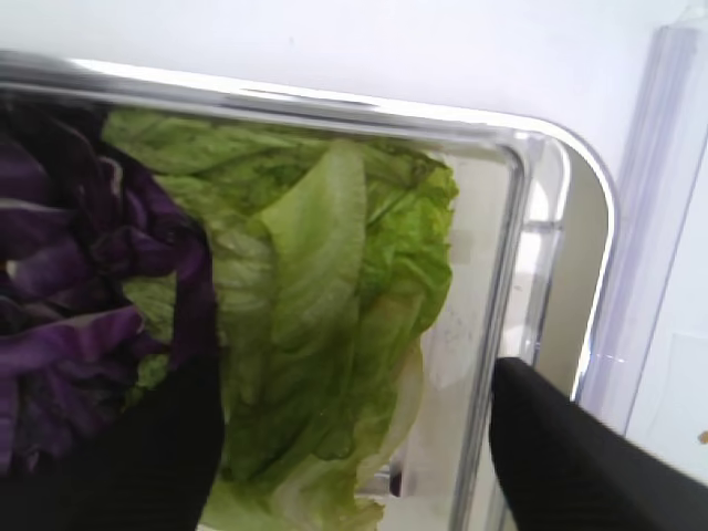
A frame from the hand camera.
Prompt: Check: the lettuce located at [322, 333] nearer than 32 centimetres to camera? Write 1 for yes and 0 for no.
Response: 1

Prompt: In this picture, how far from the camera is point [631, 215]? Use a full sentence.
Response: In camera coordinates, point [631, 215] has a depth of 17.1 centimetres.

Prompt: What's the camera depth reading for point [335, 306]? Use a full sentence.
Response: Along the camera's viewing axis, point [335, 306] is 13.7 centimetres out.

